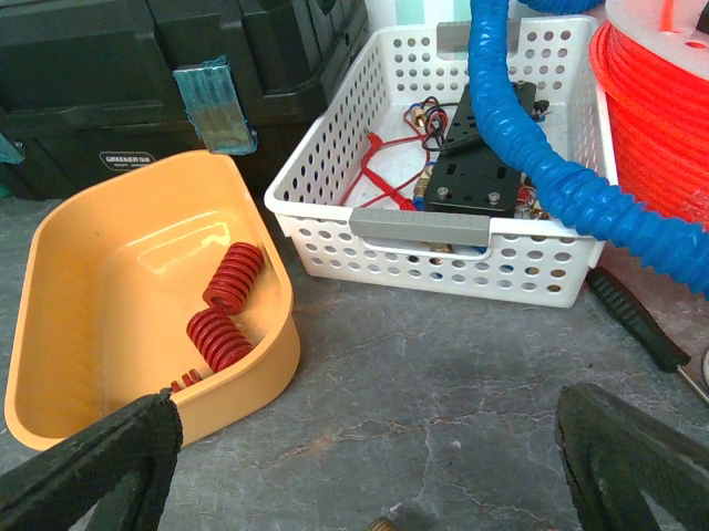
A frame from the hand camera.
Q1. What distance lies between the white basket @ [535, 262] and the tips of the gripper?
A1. around 19.2 cm

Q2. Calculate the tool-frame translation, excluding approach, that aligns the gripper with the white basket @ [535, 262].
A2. 10.4 cm to the right, then 4.0 cm down

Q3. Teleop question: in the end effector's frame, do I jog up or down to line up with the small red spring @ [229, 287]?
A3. down

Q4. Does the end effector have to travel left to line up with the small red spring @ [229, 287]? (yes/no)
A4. yes

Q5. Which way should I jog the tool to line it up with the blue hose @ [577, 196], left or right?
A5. right

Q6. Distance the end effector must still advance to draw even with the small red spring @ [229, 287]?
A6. around 19.6 cm

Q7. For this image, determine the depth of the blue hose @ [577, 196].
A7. around 20.0 cm

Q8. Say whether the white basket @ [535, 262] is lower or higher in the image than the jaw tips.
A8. higher

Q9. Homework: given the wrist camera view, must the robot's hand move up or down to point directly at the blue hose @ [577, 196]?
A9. up

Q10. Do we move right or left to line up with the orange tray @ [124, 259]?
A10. left

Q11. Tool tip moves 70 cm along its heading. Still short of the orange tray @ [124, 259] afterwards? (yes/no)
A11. no

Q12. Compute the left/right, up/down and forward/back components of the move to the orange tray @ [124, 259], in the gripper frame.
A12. 21.0 cm to the left, then 9.7 cm down, then 27.1 cm forward

